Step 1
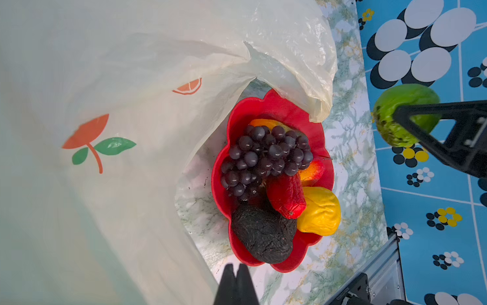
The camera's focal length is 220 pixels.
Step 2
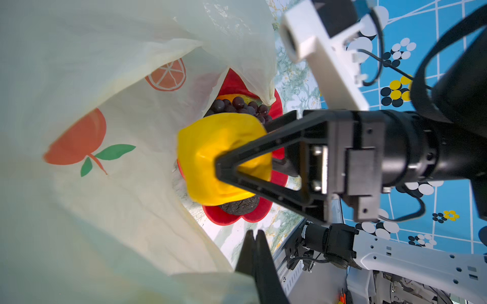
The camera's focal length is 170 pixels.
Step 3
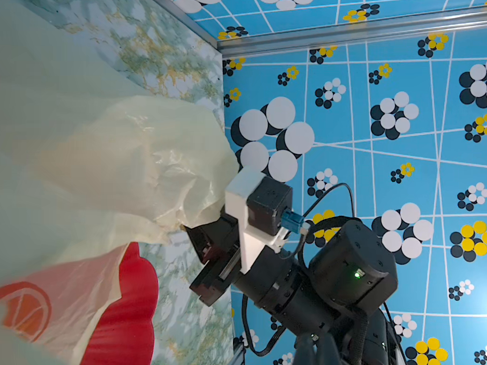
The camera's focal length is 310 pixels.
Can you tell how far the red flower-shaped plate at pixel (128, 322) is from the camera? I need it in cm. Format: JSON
{"answer_cm": 46.4}
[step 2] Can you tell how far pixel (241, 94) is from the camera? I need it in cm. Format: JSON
{"answer_cm": 28.0}
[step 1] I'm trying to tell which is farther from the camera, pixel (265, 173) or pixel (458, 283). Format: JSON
{"answer": "pixel (458, 283)"}
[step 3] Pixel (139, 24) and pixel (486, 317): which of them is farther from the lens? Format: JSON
{"answer": "pixel (486, 317)"}
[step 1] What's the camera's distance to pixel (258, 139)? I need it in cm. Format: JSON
{"answer_cm": 28.9}
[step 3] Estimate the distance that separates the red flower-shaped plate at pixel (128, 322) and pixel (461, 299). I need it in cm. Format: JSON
{"answer_cm": 67.7}
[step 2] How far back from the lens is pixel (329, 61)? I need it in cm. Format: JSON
{"answer_cm": 11.7}
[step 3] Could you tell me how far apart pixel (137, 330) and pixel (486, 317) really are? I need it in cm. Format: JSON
{"answer_cm": 71.3}
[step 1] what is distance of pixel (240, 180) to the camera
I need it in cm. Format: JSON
{"answer_cm": 29.0}
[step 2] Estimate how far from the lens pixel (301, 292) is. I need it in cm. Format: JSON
{"answer_cm": 47.7}
